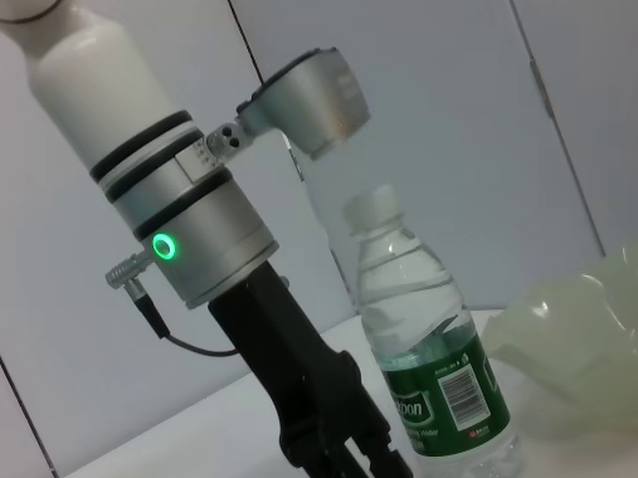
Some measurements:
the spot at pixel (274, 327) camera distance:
36.6 cm.
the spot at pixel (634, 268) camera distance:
55.1 cm.
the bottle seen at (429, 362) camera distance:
40.7 cm.
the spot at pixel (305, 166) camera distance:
93.8 cm.
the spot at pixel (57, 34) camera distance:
36.0 cm.
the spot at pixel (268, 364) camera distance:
37.2 cm.
